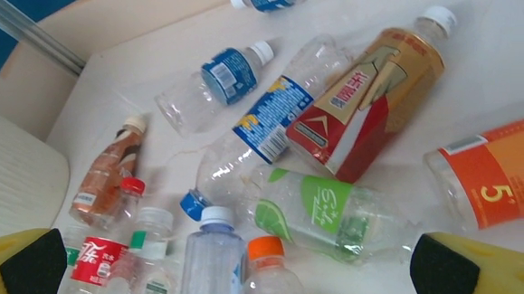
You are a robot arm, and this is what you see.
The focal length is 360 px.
If a divider were set up midway between the brown bottle at (96, 198) and the broad white cap at (436, 13), which compartment would the brown bottle at (96, 198) end up in, from the camera's view: right or left?
Left

Once the image is turned upside down by a half-turn rotation, is the brown bottle at (96, 198) on the left or right of the broad white cap at (436, 13)?
Right

